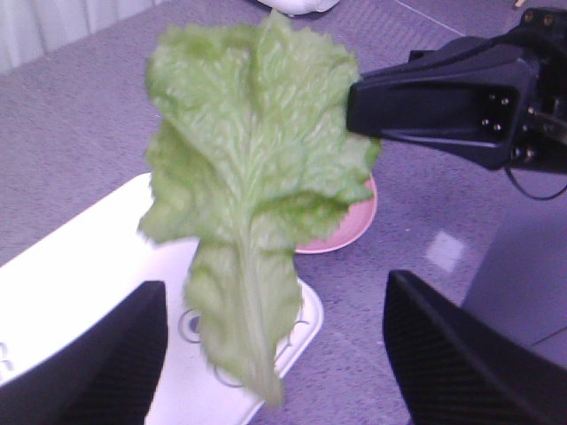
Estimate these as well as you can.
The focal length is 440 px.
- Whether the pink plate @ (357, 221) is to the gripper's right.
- Yes
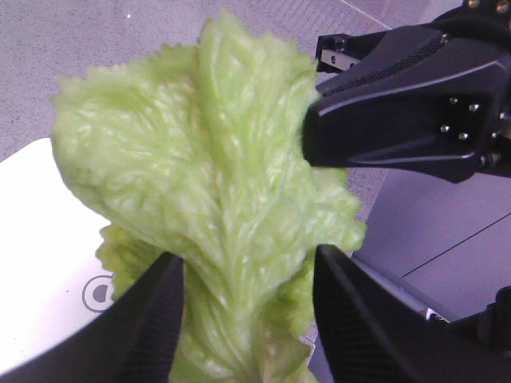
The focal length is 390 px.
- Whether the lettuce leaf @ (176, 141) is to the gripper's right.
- No
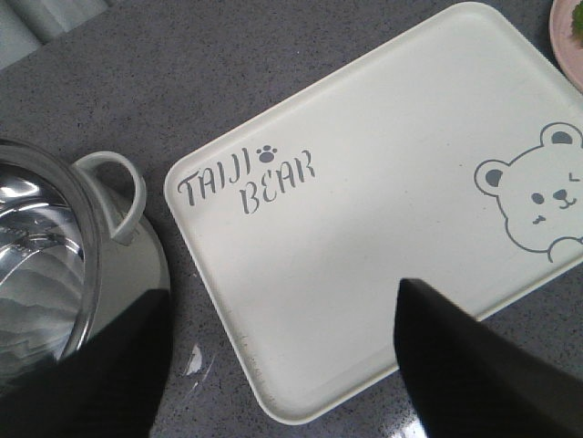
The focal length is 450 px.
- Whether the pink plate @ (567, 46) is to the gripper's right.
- Yes
